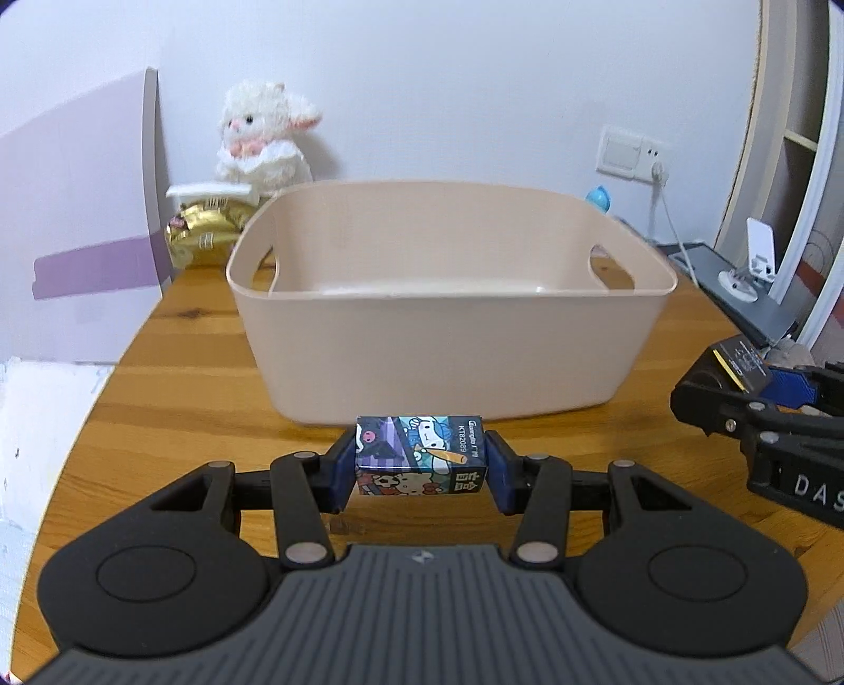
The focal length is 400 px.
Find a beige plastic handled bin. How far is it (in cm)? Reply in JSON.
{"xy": [449, 294], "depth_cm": 18.9}
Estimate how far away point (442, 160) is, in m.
0.61
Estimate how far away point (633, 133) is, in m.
0.58
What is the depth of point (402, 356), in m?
0.21
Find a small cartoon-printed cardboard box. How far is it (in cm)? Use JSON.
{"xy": [420, 454], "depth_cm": 13.6}
